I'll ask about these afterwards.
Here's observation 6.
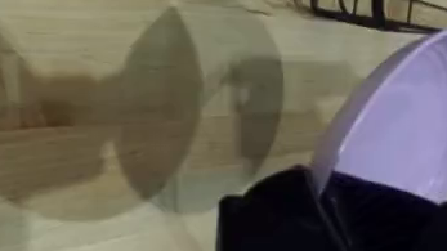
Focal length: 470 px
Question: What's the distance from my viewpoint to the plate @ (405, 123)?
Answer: 9.3 inches

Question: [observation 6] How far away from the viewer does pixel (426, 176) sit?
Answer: 10.4 inches

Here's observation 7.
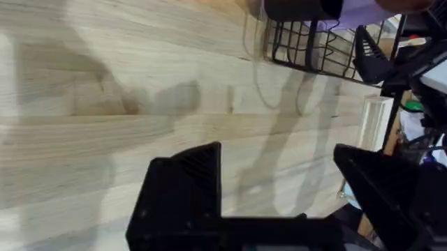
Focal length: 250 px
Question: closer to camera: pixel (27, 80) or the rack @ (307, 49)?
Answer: Pixel (27, 80)

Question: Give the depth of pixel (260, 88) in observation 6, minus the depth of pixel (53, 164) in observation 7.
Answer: 6.8 inches

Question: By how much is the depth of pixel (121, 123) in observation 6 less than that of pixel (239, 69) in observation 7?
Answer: 2.6 inches

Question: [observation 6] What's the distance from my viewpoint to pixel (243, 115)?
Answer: 17.0 inches

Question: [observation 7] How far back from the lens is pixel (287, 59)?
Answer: 19.4 inches

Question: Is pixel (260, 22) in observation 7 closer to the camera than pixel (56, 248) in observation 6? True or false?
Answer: False

